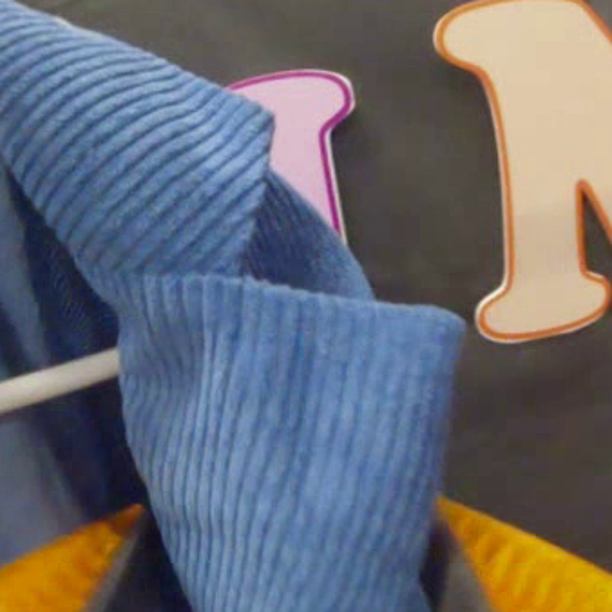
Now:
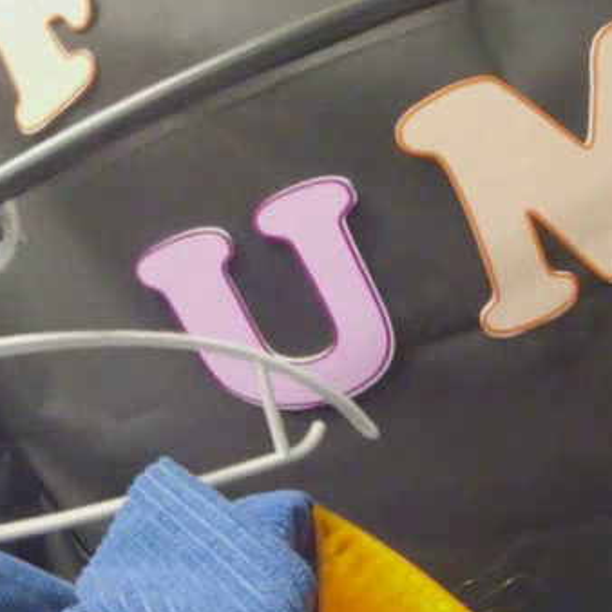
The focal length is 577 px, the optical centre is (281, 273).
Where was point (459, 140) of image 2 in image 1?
[515, 61]
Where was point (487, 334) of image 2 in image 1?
[473, 335]
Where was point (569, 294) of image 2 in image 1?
[596, 305]
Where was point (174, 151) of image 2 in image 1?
[127, 9]
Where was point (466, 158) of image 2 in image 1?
[519, 87]
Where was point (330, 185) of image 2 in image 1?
[323, 82]
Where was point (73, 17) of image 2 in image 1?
out of view
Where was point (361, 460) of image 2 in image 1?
hidden
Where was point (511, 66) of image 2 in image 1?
out of view
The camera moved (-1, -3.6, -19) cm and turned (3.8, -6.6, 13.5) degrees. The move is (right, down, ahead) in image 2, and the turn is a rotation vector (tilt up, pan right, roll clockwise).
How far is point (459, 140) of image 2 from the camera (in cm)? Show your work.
In image 1: (515, 61)
Lens distortion: too large to triangulate
Depth by eye ≈ 57.0 cm
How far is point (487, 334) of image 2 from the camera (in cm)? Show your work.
In image 1: (473, 335)
Lens distortion: too large to triangulate
Depth by eye ≈ 62.7 cm
